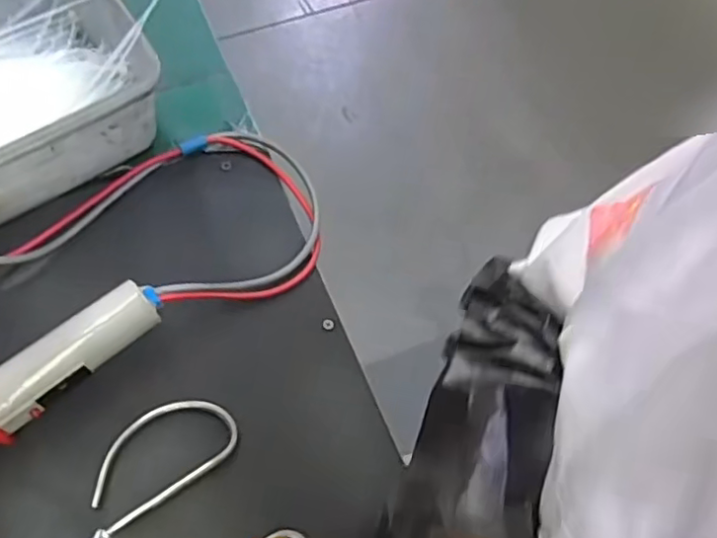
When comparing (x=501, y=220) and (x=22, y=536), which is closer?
(x=22, y=536)

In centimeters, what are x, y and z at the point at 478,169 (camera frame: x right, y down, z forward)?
(23.6, -19.8, 132.3)

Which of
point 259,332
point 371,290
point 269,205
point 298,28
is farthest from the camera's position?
point 298,28

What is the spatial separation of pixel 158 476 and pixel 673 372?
0.249 metres

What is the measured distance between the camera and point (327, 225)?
1258 millimetres

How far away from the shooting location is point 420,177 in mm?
1305

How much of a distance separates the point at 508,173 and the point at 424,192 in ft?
0.566

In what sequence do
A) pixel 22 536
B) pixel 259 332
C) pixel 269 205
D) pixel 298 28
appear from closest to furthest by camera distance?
pixel 22 536 → pixel 259 332 → pixel 269 205 → pixel 298 28

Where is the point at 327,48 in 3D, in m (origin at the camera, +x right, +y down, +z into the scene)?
(-0.082, -0.509, 1.482)

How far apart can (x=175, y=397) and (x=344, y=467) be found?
4.18 inches

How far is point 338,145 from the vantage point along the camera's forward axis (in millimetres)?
1321

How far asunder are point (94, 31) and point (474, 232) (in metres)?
0.961

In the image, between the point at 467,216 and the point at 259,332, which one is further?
the point at 467,216

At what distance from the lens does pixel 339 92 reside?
141.3 cm

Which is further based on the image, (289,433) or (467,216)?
(467,216)

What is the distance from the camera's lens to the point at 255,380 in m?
0.353

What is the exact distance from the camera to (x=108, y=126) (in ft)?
1.182

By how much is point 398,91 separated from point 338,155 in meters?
0.270

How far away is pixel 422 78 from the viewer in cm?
150.5

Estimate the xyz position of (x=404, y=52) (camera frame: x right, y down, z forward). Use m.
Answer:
(0.097, -0.504, 1.529)

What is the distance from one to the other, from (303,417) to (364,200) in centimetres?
96.3

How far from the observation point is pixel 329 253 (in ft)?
4.068

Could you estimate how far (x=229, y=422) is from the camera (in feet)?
1.103
